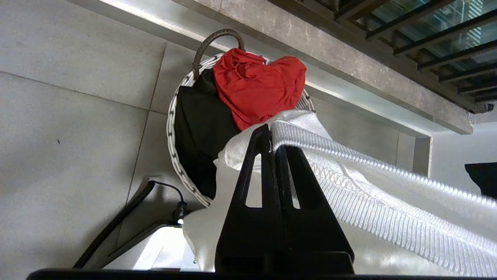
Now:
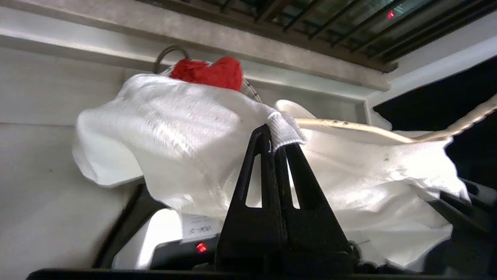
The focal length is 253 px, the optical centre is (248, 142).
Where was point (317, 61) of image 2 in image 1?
[394, 82]
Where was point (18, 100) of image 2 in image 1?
[42, 53]
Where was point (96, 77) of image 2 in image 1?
[133, 45]
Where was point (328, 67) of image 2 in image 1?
[405, 92]
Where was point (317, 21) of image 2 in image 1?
[410, 34]
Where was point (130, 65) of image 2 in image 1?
[174, 38]
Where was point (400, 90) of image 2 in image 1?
[484, 139]
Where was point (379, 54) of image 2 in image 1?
[474, 90]
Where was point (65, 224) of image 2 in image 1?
[61, 205]
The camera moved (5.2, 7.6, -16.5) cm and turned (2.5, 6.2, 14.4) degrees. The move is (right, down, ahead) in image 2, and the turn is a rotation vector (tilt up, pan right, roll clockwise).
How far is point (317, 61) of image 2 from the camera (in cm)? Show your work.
Match in image 1: (394, 82)
Lens distortion: small
Corrected for the turn = (394, 82) rotated by (-2.5, -6.2, -14.4) degrees = (342, 67)
Parallax in x = 342 - 317 = 25 px
Pixels from centre = 342 - 248 = 94 px
Depth = (focal length * move right - pixels from centre * move ahead) / parallax = (253 * 5.2 - 94 * (-16.5)) / 25 = (1315.6 - (-1551)) / 25 = 2866.6 / 25 = 114.7 cm
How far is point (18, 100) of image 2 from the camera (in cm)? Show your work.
Match in image 1: (42, 53)
Lens distortion: small
Corrected for the turn = (42, 53) rotated by (-2.5, -6.2, -14.4) degrees = (-22, 119)
Parallax in x = -22 - 18 = -40 px
Pixels from centre = -22 - 248 = -270 px
Depth = (focal length * move right - pixels from centre * move ahead) / parallax = (253 * 5.2 - (-270) * (-16.5)) / (-40) = (1315.6 - 4455) / (-40) = -3139.4 / (-40) = 78.5 cm
